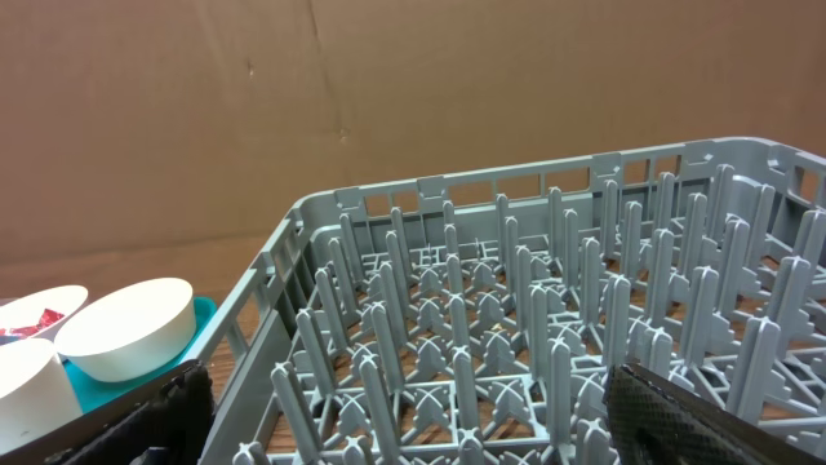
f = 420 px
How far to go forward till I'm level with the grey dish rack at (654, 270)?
21.1 cm more.
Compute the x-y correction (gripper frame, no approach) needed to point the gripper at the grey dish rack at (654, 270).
The gripper should go 18.9 cm to the right and 9.1 cm down.
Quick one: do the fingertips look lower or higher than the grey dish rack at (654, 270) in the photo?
The fingertips are lower in the photo.
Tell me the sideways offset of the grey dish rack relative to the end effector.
18.9 cm to the right, approximately.
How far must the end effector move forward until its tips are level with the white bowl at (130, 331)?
23.3 cm from the fingertips.
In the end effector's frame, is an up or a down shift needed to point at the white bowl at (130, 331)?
To aim directly at the white bowl at (130, 331), the end effector must shift, in its own frame, down.
